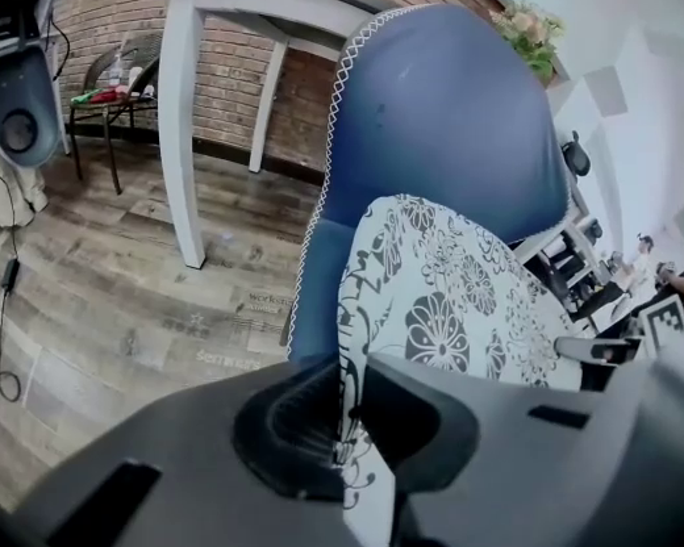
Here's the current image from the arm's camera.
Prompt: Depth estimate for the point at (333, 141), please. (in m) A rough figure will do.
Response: 0.21

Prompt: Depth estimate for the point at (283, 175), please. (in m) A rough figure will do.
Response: 1.09

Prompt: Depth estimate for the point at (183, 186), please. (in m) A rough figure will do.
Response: 0.40

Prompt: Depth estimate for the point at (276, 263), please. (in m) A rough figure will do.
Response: 0.76

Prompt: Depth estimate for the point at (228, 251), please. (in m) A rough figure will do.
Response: 0.71

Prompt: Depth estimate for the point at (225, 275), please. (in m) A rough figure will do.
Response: 0.66

